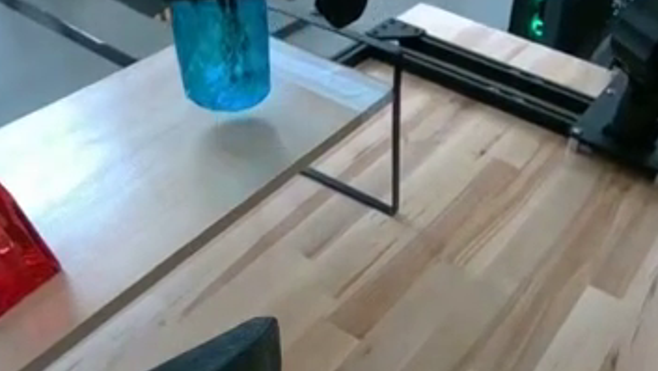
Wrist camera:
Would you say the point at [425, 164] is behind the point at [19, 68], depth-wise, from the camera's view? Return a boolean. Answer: false
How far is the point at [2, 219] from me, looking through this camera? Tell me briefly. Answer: About 34.4 centimetres from the camera.
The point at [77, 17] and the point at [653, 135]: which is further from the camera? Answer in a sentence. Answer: The farther one is the point at [77, 17].
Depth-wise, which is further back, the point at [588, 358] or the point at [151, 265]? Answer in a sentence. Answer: It would be the point at [588, 358].
